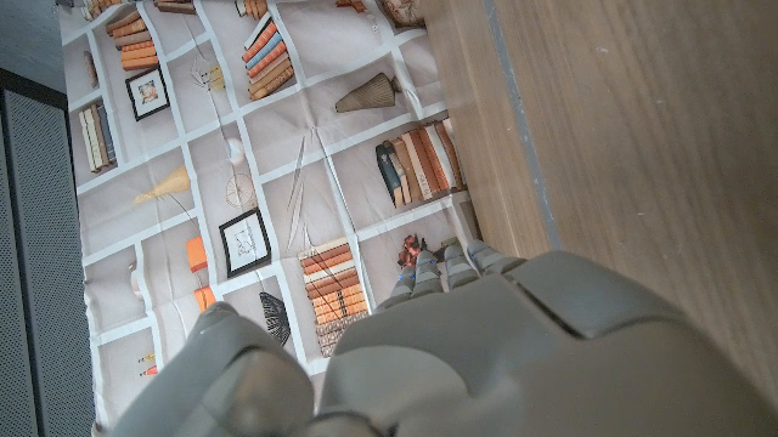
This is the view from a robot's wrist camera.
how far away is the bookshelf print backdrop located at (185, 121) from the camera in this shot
60.2 centimeters
